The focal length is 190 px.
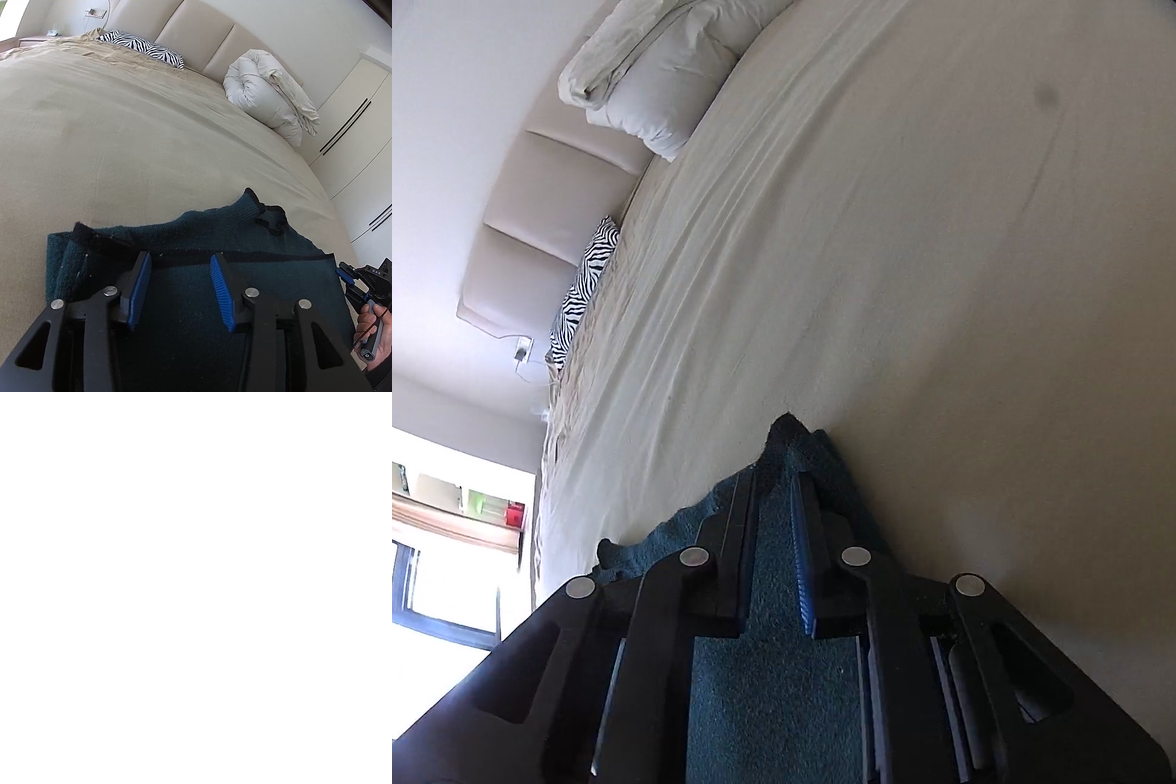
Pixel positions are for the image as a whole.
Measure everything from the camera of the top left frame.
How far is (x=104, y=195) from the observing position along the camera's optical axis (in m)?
0.129

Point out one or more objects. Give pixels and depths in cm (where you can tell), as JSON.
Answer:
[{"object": "rolled white duvet", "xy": [266, 91], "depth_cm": 88.4}, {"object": "zebra-print pillow", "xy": [142, 45]}, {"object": "dark teal knit sweater", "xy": [194, 229], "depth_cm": 15.0}, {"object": "beige bed", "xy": [88, 135], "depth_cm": 15.9}]

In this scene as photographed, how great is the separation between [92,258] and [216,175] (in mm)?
197

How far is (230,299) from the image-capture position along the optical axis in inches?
2.81

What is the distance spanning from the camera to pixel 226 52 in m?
1.140

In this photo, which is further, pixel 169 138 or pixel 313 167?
pixel 313 167

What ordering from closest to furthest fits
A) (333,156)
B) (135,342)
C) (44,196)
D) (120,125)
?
(135,342) < (44,196) < (120,125) < (333,156)

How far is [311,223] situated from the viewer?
0.395 metres

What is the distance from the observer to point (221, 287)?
0.086m

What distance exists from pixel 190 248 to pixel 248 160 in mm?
296

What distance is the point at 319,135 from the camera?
1722mm

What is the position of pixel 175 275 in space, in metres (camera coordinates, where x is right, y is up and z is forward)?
(-0.013, -0.052, 0.111)

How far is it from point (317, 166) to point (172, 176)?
6.801ft

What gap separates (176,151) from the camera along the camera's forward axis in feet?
0.764

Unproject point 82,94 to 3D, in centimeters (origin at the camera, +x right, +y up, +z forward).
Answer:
(-16.3, 15.6, 20.5)

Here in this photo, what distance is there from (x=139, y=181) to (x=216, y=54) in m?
1.517

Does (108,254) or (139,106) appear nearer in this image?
(108,254)

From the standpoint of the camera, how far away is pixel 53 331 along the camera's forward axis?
0.039 meters
